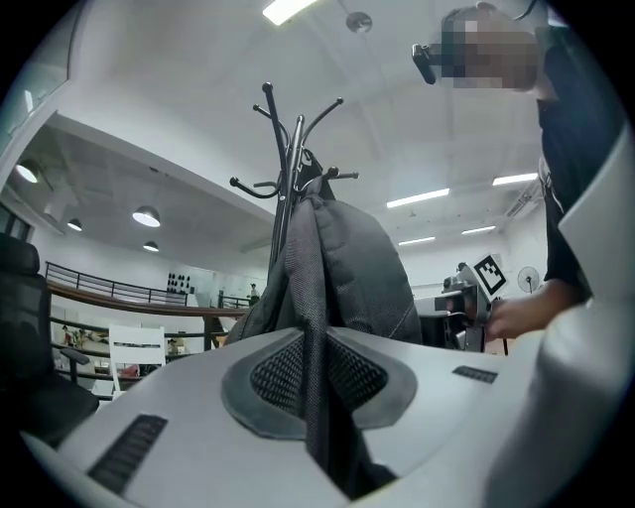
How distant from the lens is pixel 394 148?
2.322m

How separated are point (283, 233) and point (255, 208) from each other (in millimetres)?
1644

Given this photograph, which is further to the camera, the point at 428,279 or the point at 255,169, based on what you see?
the point at 428,279

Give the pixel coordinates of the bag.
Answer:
[362,269]

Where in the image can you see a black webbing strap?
[315, 289]

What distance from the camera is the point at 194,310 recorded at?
3.260 ft

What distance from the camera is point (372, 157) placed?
2587 mm

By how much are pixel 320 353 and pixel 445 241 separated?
23.524 ft

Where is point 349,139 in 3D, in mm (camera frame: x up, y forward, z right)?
(2069, 2283, 622)

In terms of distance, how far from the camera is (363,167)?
2.832 m

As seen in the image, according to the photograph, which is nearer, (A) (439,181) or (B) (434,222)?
(A) (439,181)

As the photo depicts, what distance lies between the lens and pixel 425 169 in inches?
102.83

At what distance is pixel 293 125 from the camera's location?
200.7cm

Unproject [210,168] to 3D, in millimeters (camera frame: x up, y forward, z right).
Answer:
(885, 1236, -1076)

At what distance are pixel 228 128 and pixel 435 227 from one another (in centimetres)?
657.8

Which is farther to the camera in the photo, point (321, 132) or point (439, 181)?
point (439, 181)

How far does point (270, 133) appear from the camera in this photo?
77.40 inches

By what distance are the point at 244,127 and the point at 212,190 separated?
1.119 metres

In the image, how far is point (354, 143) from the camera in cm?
234.3
